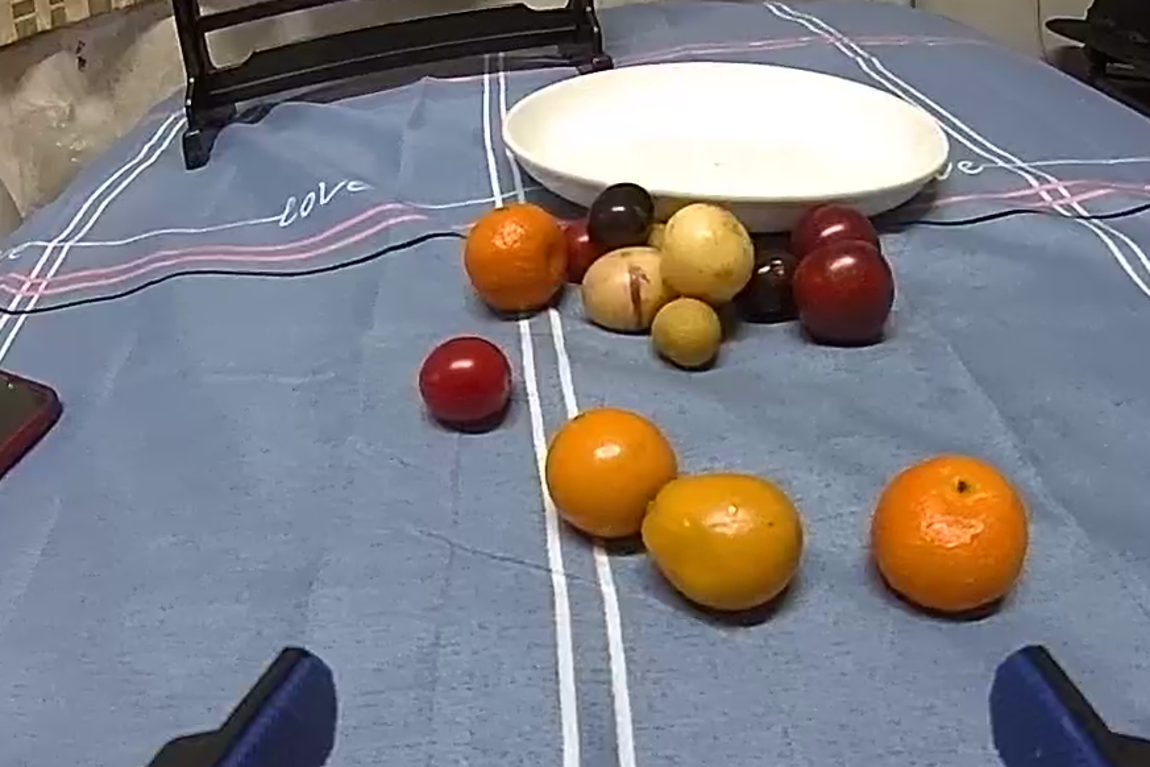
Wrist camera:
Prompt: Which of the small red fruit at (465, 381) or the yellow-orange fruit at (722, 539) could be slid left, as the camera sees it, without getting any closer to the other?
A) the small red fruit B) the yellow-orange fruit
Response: A

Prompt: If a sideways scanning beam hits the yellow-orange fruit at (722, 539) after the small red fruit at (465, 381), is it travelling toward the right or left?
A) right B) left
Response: A

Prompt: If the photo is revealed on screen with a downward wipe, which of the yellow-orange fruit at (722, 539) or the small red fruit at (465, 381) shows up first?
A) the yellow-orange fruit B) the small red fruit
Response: B

